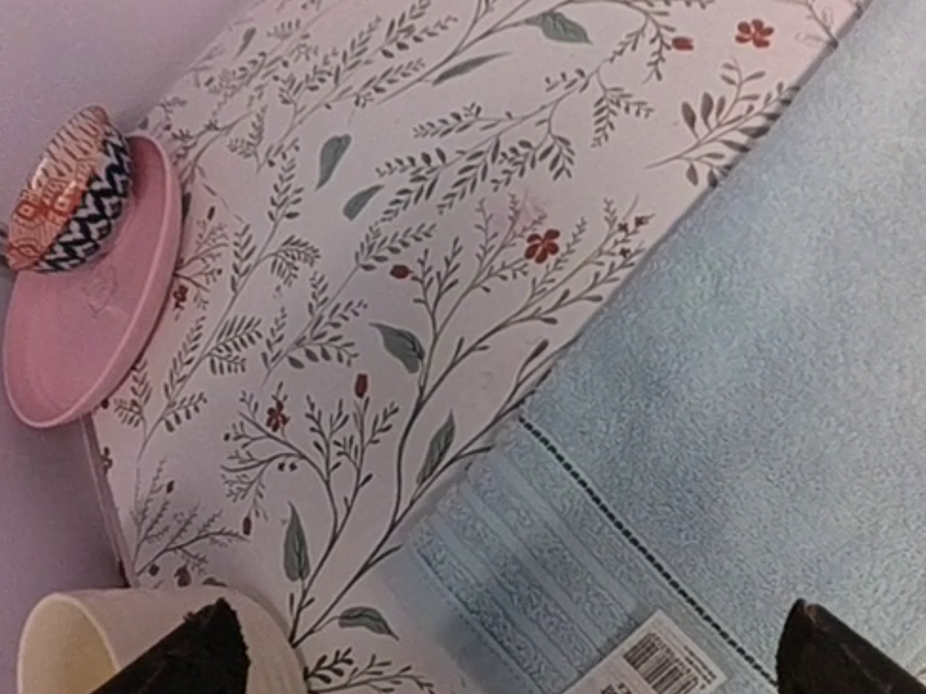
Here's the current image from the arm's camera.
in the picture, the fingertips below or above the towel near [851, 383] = below
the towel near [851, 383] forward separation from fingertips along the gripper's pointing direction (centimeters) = 9.6
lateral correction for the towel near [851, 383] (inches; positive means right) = +4.2
